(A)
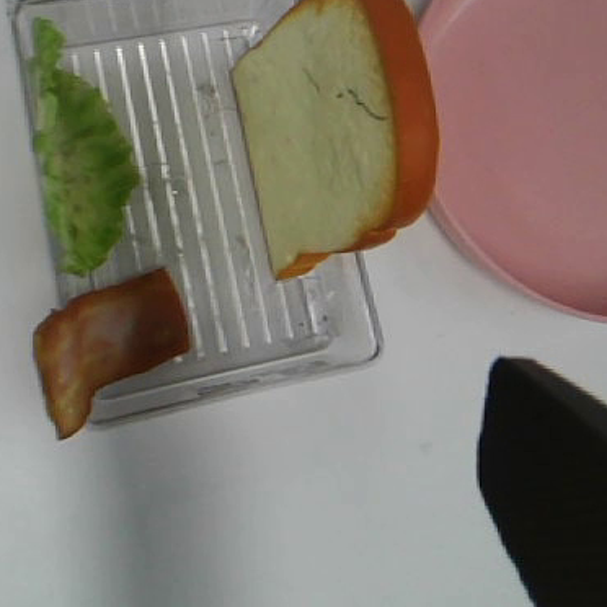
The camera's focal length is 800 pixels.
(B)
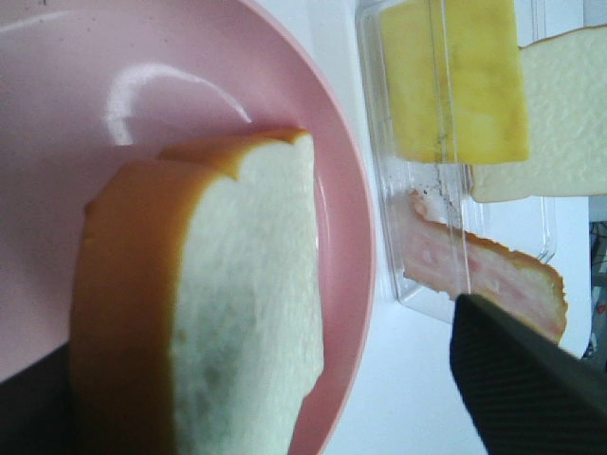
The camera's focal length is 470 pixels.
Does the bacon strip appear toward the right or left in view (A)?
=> Left.
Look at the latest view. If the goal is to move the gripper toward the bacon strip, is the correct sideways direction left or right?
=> Right.
